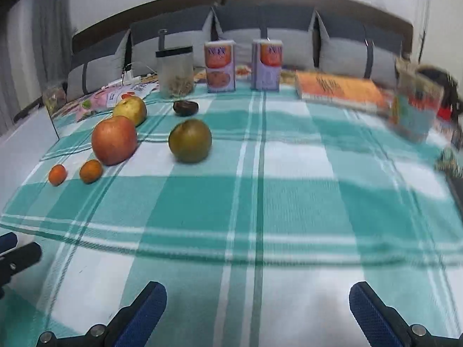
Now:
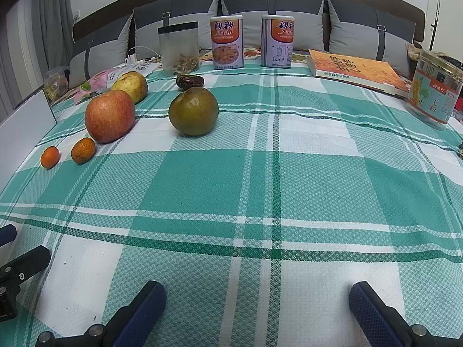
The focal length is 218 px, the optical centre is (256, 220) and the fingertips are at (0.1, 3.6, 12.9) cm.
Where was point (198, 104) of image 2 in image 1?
[194, 135]
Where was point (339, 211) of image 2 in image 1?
[312, 227]
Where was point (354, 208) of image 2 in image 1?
[326, 224]
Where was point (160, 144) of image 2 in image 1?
[161, 169]
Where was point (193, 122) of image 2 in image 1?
[189, 151]
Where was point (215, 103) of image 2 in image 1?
[209, 133]
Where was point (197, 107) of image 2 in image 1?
[193, 138]
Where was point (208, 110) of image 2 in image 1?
[203, 140]
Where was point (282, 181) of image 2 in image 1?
[265, 201]
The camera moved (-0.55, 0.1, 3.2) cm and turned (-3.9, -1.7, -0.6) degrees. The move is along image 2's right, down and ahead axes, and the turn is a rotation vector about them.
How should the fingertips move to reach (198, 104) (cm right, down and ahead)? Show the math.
Match in image 1: (194, 135)
Lens distortion: too large to triangulate
Estimated depth ≈ 16.8 cm
Right of the camera ≈ -5.2 cm
Down from the camera ≈ -10.4 cm
Offset = (right, down, depth) − fingertips = (-5.2, -10.4, 16.8) − (0.1, 3.6, 12.9) = (-5.3, -14.0, 3.9) cm
Between the fingers? no
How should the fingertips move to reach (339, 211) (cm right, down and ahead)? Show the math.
Match in image 1: (312, 227)
Lens distortion: too large to triangulate
Estimated depth ≈ 14.2 cm
Right of the camera ≈ 5.7 cm
Down from the camera ≈ -0.6 cm
Offset = (right, down, depth) − fingertips = (5.7, -0.6, 14.2) − (0.1, 3.6, 12.9) = (5.6, -4.2, 1.3) cm
Between the fingers? no
